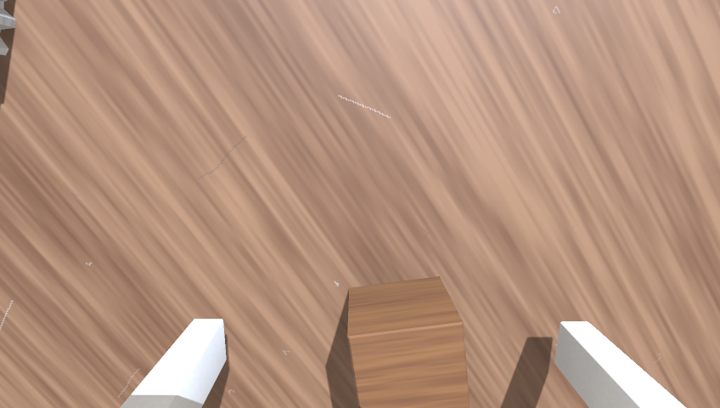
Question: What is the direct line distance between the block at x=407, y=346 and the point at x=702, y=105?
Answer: 3.9 inches.

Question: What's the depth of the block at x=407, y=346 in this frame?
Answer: 3.5 inches.

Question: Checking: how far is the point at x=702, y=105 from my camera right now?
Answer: 4.1 inches.

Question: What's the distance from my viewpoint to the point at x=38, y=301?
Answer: 4.5 inches.

